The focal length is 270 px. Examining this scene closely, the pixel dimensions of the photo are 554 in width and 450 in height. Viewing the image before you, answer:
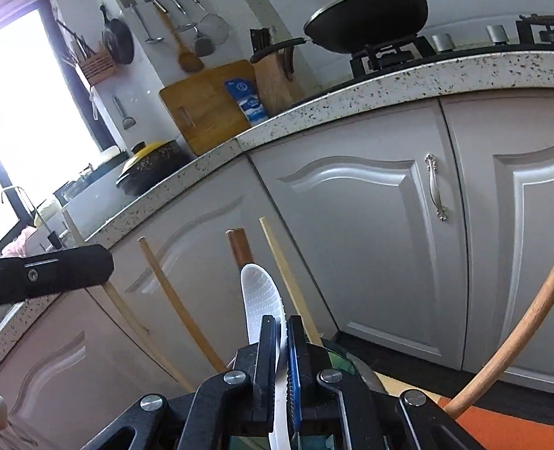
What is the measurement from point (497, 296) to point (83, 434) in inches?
36.53

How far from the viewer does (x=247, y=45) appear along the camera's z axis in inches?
35.75

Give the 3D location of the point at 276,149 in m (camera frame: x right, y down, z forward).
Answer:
(-0.001, -0.160, 0.548)

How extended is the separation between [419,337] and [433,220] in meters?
0.373

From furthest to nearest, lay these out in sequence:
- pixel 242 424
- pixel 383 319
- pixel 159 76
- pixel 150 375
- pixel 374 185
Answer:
1. pixel 159 76
2. pixel 383 319
3. pixel 150 375
4. pixel 374 185
5. pixel 242 424

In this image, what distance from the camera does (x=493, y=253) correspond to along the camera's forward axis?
0.324 metres

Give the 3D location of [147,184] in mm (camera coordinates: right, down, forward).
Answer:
(-413, -139, 786)

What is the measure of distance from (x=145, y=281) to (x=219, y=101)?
0.661 metres

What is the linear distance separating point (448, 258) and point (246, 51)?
1021 millimetres

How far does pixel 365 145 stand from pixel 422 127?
10.6cm

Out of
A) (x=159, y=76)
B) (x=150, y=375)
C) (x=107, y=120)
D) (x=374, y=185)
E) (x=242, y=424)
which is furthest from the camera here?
(x=107, y=120)

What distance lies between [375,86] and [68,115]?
1195 millimetres

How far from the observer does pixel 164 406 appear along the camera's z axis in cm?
5.8

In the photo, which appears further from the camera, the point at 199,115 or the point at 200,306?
the point at 199,115

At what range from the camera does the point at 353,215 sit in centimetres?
51.6

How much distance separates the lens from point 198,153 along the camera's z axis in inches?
32.60

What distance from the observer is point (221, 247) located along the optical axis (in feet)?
1.962

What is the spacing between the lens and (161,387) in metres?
0.493

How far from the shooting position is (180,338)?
0.530 m

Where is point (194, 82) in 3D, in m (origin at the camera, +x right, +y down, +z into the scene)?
(-0.281, -0.506, 0.812)

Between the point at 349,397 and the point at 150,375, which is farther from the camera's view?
the point at 150,375

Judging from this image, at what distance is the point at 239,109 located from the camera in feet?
2.918

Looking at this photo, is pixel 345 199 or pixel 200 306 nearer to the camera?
pixel 345 199
